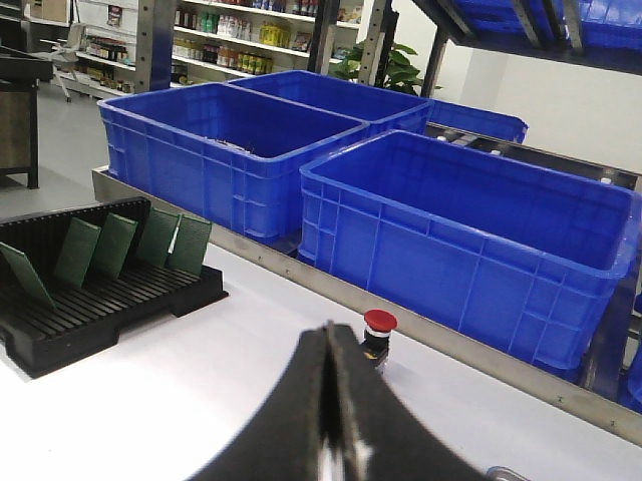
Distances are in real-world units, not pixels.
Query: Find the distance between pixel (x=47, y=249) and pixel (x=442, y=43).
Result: around 2.056 m
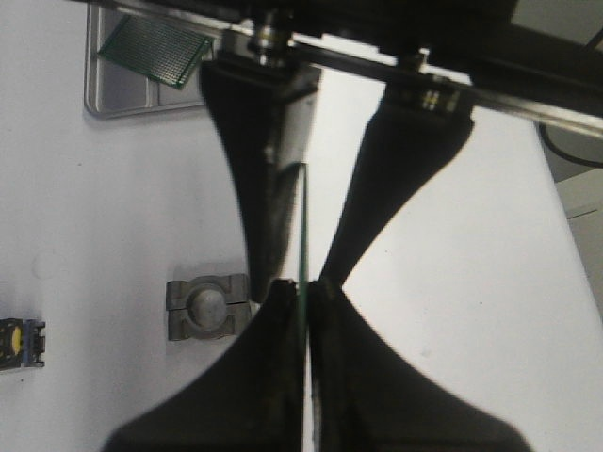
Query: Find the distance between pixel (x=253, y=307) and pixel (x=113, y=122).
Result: around 0.181 m
